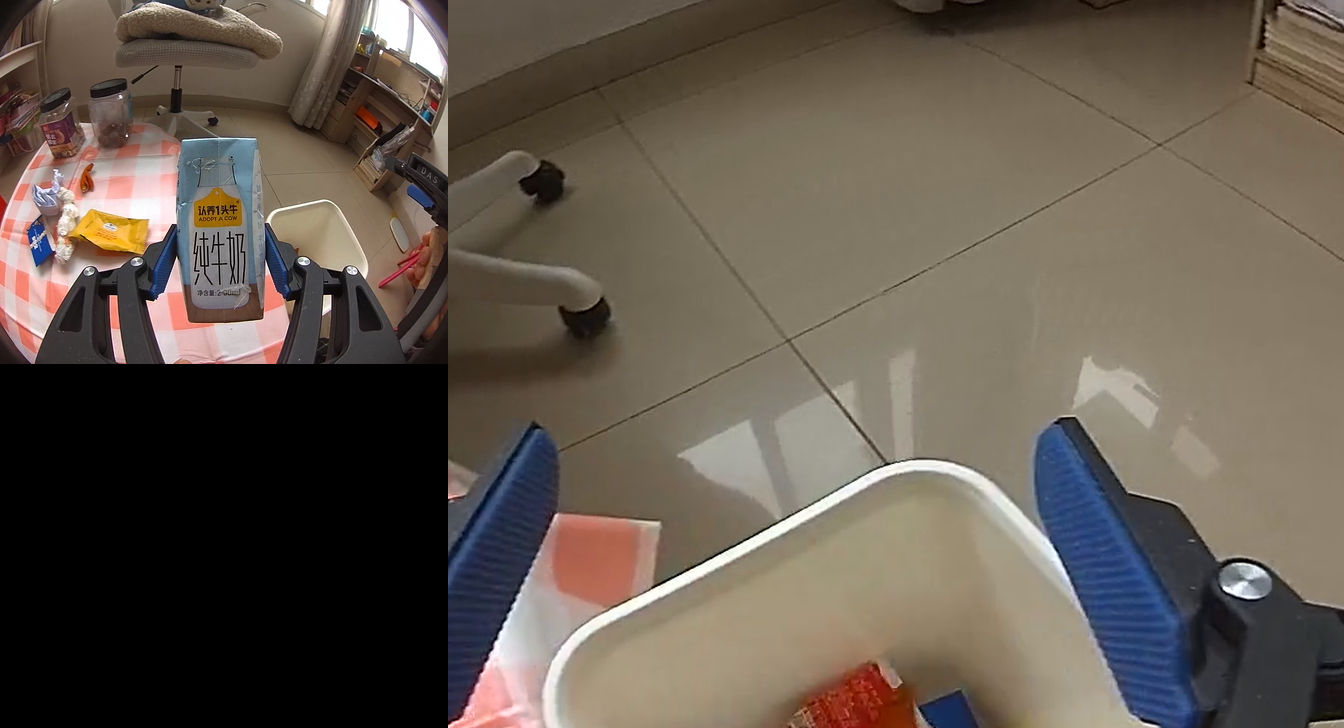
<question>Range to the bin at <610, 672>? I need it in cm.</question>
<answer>30.0 cm</answer>
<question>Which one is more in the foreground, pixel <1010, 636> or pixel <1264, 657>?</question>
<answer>pixel <1264, 657></answer>
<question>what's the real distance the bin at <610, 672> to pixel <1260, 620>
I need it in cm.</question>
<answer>30.3 cm</answer>
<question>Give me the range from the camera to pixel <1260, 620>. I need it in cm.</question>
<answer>7.4 cm</answer>
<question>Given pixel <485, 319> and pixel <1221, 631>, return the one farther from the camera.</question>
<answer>pixel <485, 319></answer>
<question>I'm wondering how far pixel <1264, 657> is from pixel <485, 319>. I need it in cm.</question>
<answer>91.0 cm</answer>
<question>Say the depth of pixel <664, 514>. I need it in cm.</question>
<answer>63.6 cm</answer>
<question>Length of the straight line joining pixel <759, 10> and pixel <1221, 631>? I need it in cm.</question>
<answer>141.5 cm</answer>
